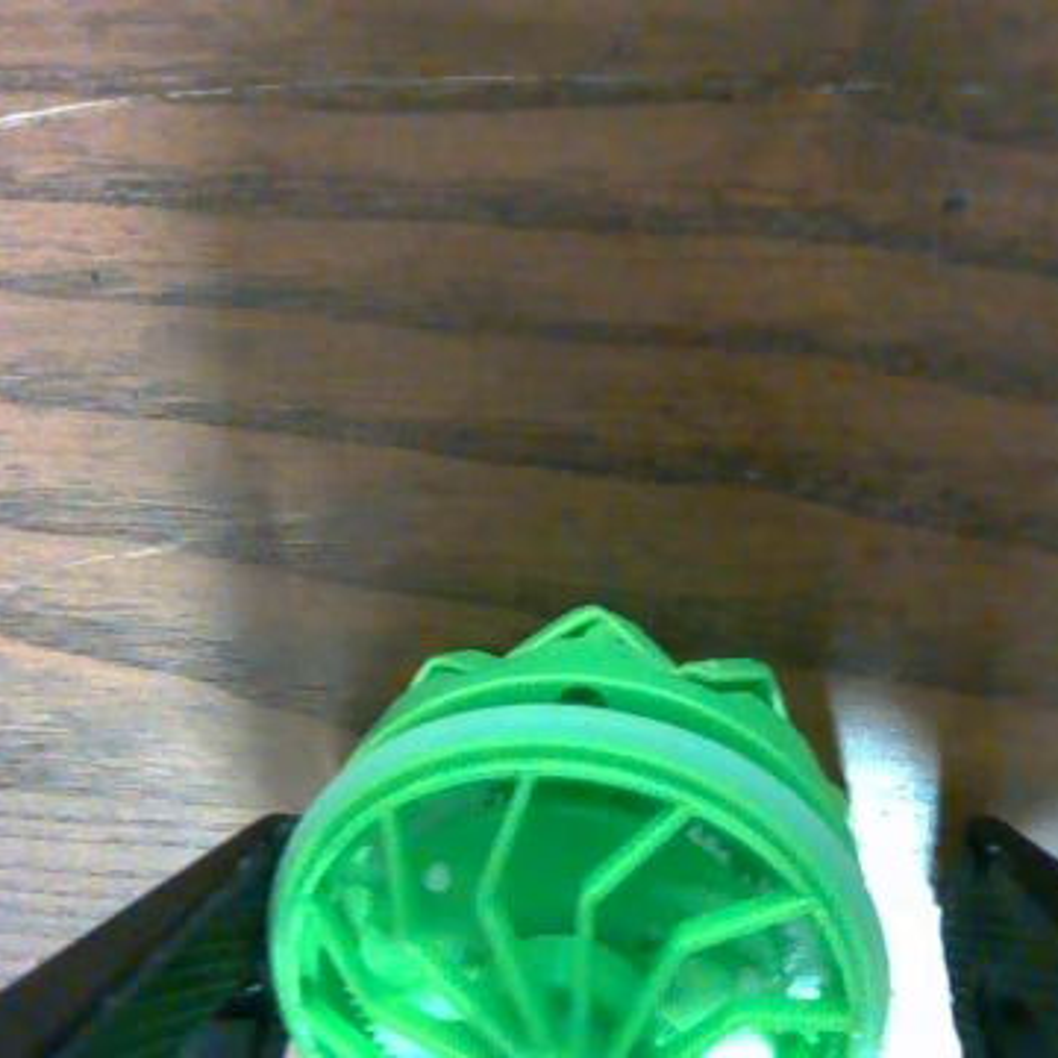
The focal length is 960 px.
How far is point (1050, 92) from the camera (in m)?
0.07
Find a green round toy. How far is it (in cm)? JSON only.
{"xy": [571, 891], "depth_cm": 7.0}
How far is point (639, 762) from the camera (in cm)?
6.7
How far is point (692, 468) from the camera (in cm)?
8.7
